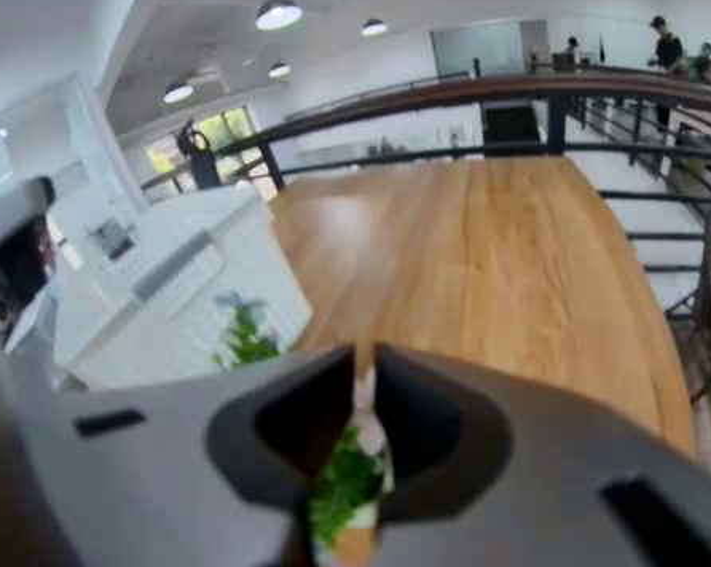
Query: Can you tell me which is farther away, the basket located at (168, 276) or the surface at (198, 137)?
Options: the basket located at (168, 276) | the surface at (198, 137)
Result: the surface at (198, 137)
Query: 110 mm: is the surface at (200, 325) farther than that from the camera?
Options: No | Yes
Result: Yes
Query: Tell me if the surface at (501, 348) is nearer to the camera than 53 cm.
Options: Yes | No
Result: Yes
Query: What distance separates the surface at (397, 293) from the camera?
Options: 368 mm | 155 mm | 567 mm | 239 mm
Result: 368 mm
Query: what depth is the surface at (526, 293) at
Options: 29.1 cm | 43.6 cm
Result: 29.1 cm
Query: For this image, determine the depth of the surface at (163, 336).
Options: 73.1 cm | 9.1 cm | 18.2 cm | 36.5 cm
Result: 18.2 cm
